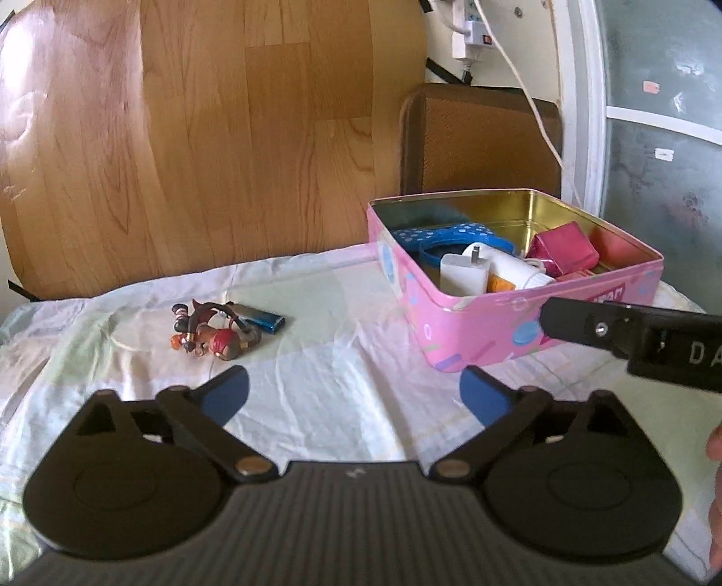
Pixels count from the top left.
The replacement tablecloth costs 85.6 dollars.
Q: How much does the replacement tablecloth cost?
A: The replacement tablecloth costs 85.6 dollars.
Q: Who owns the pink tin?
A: I can't tell from the photo who owns it.
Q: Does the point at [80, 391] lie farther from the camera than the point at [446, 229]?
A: no
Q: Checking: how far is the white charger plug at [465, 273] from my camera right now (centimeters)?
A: approximately 30.7 centimetres
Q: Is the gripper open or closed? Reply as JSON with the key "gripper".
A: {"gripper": "open"}
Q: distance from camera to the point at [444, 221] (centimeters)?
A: approximately 52.9 centimetres
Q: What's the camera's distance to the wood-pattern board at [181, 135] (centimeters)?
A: approximately 38.7 centimetres
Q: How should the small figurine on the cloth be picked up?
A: Gently, around its body.
